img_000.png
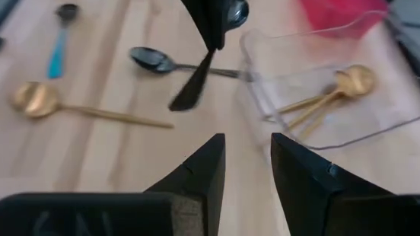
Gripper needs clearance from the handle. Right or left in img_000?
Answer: Right
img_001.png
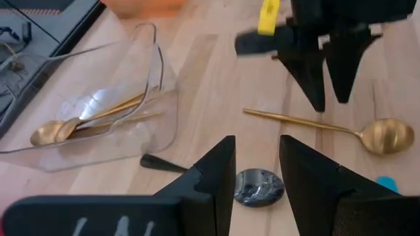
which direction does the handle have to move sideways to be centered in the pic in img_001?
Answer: Left
